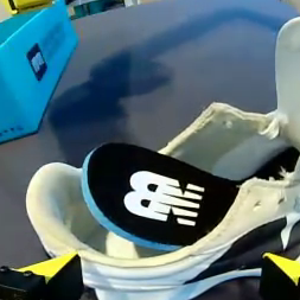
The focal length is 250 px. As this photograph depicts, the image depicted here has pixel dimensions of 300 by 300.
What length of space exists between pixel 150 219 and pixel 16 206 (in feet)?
0.740

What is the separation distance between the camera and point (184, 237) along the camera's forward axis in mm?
113

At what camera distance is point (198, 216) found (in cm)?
12.0

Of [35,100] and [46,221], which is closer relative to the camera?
[46,221]

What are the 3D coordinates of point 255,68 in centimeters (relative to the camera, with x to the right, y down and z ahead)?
(16.9, -13.6, 36.9)

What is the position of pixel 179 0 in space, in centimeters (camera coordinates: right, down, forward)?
(9.1, -52.0, 75.6)

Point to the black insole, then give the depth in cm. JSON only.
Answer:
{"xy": [143, 201], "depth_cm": 10.8}

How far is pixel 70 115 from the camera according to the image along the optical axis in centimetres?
36.7

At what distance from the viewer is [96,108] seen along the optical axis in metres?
0.365

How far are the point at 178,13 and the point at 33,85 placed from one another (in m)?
0.472

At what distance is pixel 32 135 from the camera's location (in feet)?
1.163

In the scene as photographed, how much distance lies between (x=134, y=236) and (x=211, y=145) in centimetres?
7.6

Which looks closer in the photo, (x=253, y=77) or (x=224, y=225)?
(x=224, y=225)

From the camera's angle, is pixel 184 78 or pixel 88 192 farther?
pixel 184 78

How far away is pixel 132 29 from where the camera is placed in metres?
0.596

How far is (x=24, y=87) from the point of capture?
0.332 meters

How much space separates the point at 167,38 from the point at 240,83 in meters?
0.234

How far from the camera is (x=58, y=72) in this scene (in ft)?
1.519
